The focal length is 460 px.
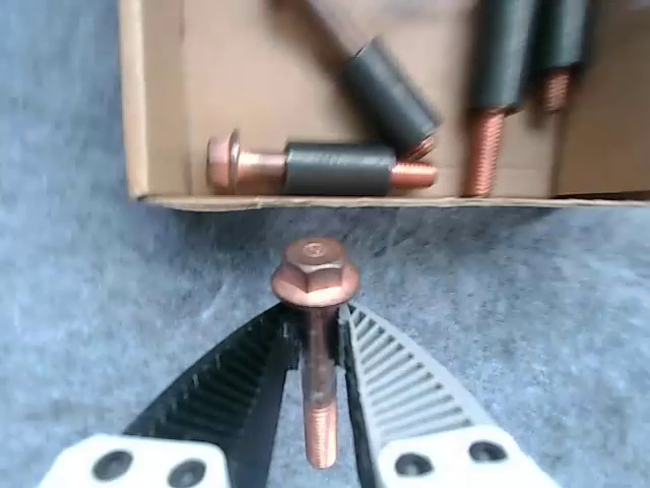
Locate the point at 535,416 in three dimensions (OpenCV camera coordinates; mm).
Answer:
(83, 67, 180)

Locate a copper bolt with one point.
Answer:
(317, 337)

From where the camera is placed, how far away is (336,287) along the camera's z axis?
11.4 cm

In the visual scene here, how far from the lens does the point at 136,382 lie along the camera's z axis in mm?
157

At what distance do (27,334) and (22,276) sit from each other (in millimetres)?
20

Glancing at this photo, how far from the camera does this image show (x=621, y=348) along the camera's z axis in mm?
183

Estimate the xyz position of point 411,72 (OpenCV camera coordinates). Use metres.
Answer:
(0.030, -0.059, 0.159)

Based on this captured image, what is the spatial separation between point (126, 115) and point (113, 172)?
55 mm

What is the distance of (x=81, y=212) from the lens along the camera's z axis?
151mm

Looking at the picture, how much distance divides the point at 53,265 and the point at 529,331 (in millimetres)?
172

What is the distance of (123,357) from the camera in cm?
15.6

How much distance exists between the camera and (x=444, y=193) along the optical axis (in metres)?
0.166

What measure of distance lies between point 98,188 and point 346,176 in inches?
3.22

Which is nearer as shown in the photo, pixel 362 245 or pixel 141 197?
pixel 141 197

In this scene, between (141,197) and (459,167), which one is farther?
(459,167)

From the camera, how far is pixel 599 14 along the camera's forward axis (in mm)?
153

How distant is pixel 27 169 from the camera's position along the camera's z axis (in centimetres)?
14.7

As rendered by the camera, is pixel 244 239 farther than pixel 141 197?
Yes
